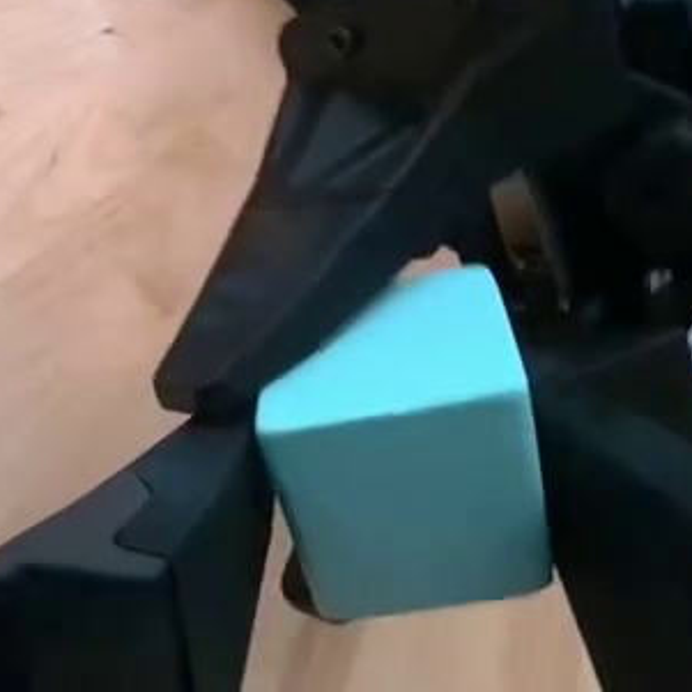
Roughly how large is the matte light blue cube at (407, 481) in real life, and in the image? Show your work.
Physical size ≈ 4.0 cm
Opposite edges: (372, 304), (433, 609)
Size in pixels = sqrt((433 - 372)^2 + (609 - 304)^2) = 311 px
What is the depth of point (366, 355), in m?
0.094
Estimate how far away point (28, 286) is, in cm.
23.8
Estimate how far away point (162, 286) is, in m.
0.280
